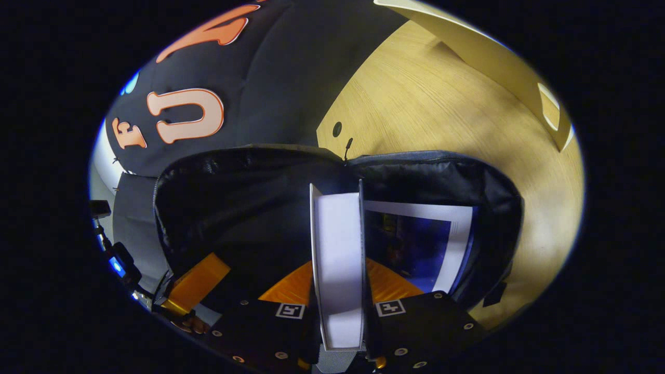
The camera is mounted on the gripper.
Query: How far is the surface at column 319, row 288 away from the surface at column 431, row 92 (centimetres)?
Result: 34.5 centimetres.
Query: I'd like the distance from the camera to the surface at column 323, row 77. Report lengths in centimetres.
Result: 40.9 centimetres.
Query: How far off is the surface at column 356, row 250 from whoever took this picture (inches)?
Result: 4.2 inches.
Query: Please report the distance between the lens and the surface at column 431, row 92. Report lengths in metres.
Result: 0.202 metres.
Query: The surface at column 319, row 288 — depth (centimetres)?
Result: 10.0 centimetres.
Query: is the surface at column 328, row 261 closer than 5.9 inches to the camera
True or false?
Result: True.
